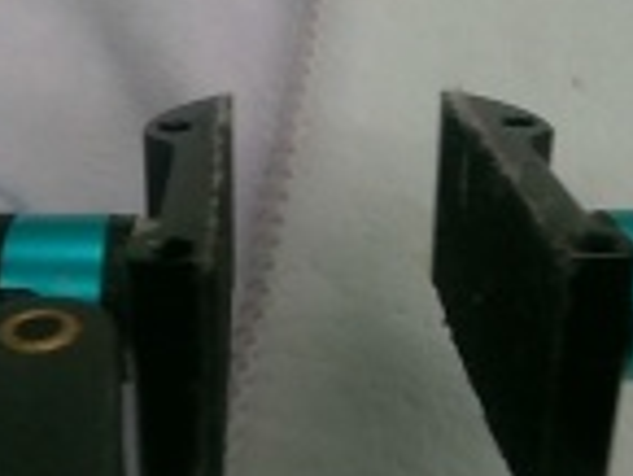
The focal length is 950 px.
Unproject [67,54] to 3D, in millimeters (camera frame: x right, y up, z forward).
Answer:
(-35, 26, 128)

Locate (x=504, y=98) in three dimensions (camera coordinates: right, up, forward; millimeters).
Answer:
(25, 19, 132)

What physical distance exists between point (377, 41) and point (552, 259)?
0.222ft

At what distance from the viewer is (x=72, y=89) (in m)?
0.126

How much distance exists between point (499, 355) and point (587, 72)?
6.4cm

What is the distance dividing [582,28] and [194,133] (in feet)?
0.238

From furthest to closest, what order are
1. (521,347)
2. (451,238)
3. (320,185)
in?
(320,185) > (451,238) > (521,347)

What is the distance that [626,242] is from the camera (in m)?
0.073

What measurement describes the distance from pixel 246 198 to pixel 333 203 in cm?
1.1

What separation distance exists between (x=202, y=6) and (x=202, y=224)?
6.7 centimetres

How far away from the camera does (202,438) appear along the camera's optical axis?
0.076 m

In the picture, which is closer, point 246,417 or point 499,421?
point 499,421

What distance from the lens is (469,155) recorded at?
0.091 m

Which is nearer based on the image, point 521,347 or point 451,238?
point 521,347

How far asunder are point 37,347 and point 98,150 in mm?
59

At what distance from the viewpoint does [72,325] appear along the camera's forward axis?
0.070 m

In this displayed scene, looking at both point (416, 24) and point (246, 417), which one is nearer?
point (246, 417)

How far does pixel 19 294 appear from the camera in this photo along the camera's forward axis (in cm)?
7.8

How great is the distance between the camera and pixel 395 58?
0.436ft

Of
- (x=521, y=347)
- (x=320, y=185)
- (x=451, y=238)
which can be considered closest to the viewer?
(x=521, y=347)

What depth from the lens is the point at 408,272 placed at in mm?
120

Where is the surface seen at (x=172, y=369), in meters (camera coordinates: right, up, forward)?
(-0.011, -0.010, 0.074)

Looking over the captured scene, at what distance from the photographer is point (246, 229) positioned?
0.395ft
